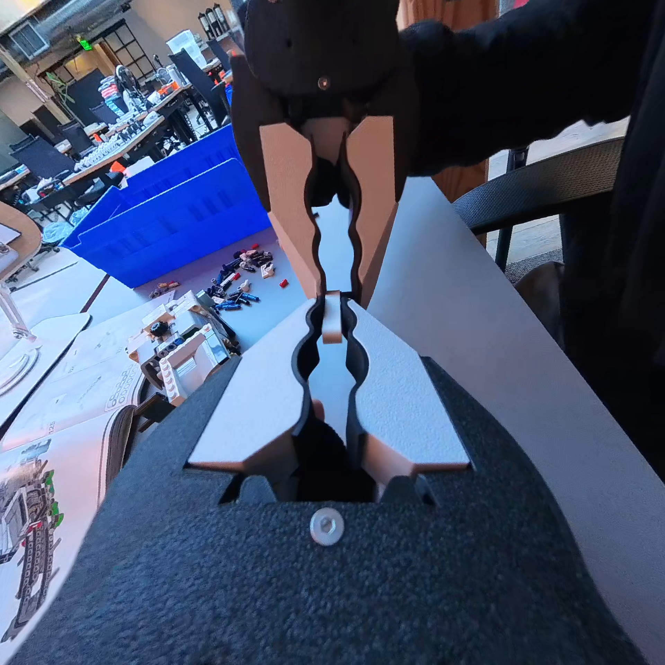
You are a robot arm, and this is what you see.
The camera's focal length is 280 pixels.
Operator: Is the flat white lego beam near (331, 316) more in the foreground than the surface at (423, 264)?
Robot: Yep.
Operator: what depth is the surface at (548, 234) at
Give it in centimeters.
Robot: Roughly 114.9 centimeters.
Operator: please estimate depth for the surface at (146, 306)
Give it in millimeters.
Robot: Approximately 410 millimeters.
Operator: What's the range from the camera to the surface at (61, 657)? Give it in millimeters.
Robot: It's roughly 37 millimeters from the lens.
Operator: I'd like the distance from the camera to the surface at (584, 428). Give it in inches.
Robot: I'd say 6.0 inches.
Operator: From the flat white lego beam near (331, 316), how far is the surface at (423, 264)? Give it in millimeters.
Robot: Just about 174 millimeters.
